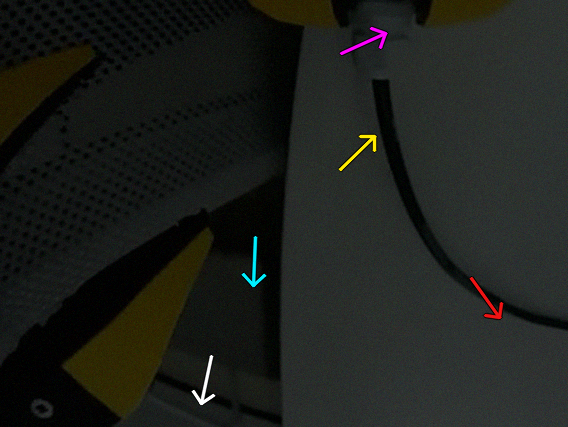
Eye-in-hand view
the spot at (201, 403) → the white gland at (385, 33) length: 2295 mm
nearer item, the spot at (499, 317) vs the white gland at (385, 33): The white gland at (385, 33)
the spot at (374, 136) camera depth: 164 mm
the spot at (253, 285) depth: 761 mm
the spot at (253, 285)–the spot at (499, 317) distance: 602 mm
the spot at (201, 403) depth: 2004 mm
